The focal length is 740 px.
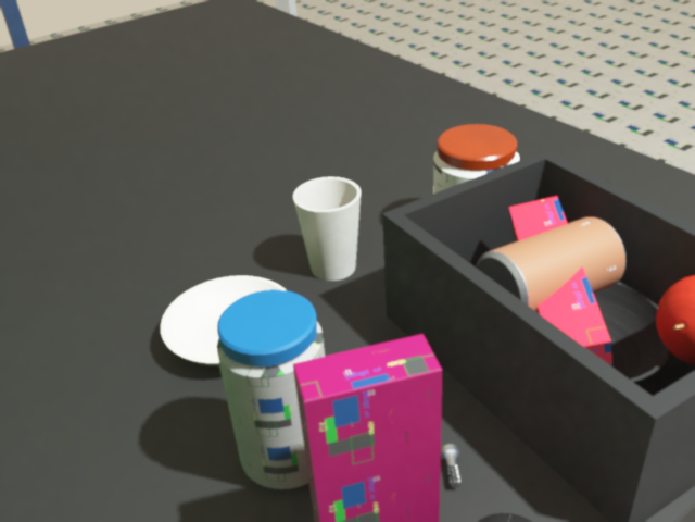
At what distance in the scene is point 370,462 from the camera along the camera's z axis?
457mm

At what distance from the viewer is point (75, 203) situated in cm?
95.7

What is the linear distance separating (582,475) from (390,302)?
24.8cm

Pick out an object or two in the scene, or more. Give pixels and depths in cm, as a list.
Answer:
- cup [329, 226]: 73.9 cm
- jar [267, 381]: 49.9 cm
- bolt [452, 464]: 56.8 cm
- can [557, 260]: 60.9 cm

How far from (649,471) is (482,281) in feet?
0.587

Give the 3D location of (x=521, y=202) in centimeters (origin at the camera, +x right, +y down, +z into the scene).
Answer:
(17.6, -5.9, 74.3)

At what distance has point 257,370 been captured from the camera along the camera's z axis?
1.633 feet

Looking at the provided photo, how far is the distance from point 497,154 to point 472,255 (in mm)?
104

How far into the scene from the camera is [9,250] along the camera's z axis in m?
0.876

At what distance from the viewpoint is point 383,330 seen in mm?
718

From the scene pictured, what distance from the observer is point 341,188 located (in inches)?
30.75

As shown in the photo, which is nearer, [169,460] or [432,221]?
[169,460]

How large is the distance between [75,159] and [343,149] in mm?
389

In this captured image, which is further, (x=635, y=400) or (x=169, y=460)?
(x=169, y=460)

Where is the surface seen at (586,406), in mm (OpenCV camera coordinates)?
(165, 100, 507)

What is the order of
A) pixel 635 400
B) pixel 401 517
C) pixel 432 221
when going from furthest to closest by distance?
pixel 432 221 > pixel 401 517 > pixel 635 400

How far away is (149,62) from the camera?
1.375m

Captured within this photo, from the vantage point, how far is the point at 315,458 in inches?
17.39
